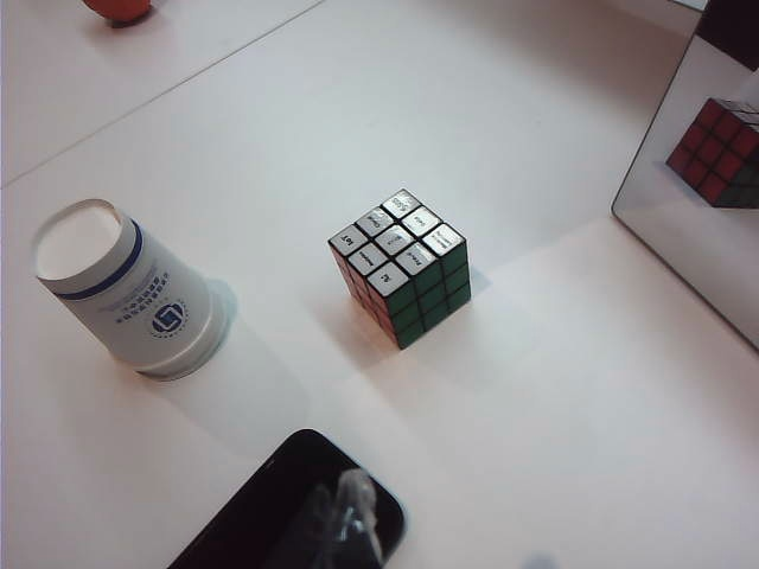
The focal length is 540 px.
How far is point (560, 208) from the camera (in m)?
0.362
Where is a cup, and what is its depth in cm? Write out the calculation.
Pixel: (144, 302)
Edges: (56, 215), (203, 362)
Apparent span = √((203 − 56)² + (362 − 215)²) = 208 px
Real span ≈ 11.8 cm
Distance from the camera = focal length × real span ÷ apparent span = 540 × 11.8 ÷ 208 = 30.6 cm
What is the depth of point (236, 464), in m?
0.305
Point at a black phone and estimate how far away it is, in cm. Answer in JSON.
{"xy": [243, 534], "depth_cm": 27.5}
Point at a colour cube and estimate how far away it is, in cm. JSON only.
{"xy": [401, 257], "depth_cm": 29.2}
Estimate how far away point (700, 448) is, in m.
0.268
